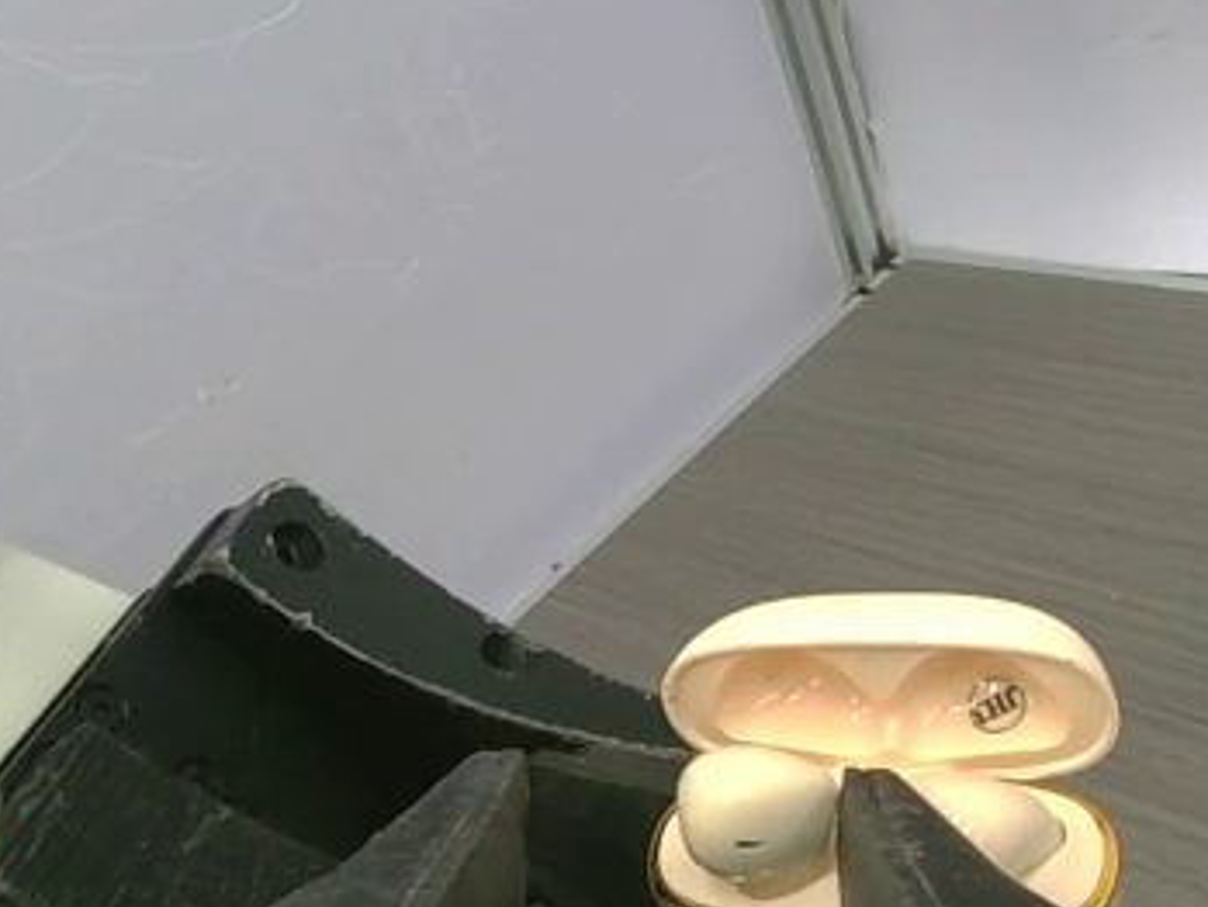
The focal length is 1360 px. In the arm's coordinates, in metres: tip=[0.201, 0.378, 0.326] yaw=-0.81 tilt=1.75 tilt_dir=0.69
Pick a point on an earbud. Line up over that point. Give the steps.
Earbud: pixel (752, 801)
Going straight down, the gripper lands at: (710, 870)
Error right in the picture ≈ 0.007 m
Error up in the picture ≈ 0.004 m
Picture right, in the arm's axes = (cos(yaw), sin(yaw)) = (cos(-0.81), sin(-0.81)) = (0.689, -0.724)
Picture up, in the arm's axes = (-sin(yaw), cos(yaw)) = (0.724, 0.689)
Move = error right · picture right + error up · picture up = 0.007 · (0.689, -0.724) + 0.004 · (0.724, 0.689) = (0.008, -0.002) m
Target = tip + move = (0.201, 0.378) + (0.008, -0.002) = (0.209, 0.376) m
Distance to move = √(0.008² + (-0.002)²) = 0.008 m
Lined up already (within 0.02 m)? 0.008 < 0.02, so yes
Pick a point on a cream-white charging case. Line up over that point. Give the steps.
Cream-white charging case: pixel (922, 687)
Going straight down, the gripper lands at: (710, 870)
Error right in the picture ≈ 0.029 m
Error up in the picture ≈ 0.013 m
Picture right, in the arm's axes = (cos(yaw), sin(yaw)) = (cos(-0.81), sin(-0.81)) = (0.689, -0.724)
Picture up, in the arm's axes = (-sin(yaw), cos(yaw)) = (0.724, 0.689)
Move = error right · picture right + error up · picture up = 0.029 · (0.689, -0.724) + 0.013 · (0.724, 0.689) = (0.029, -0.012) m
Target = tip + move = (0.201, 0.378) + (0.029, -0.012) = (0.230, 0.366) m
Distance to move = √(0.029² + (-0.012)²) = 0.031 m
Lined up already (within 0.02 m)? 0.031 ≥ 0.02, so no
